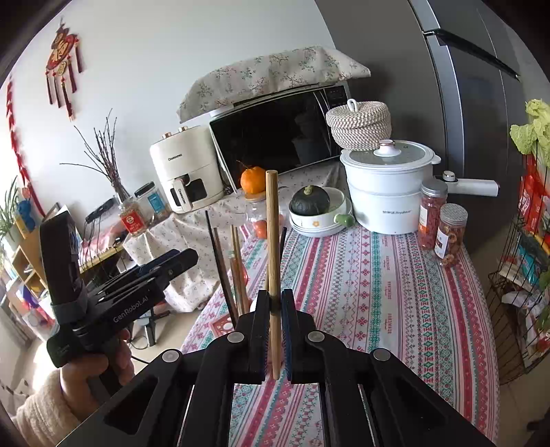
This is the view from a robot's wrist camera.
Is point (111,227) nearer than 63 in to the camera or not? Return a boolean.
true

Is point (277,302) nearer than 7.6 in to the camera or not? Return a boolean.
true

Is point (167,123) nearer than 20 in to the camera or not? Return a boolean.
false

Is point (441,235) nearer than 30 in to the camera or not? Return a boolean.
true

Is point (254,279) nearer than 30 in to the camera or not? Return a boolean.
true

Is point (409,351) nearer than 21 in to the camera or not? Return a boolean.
true

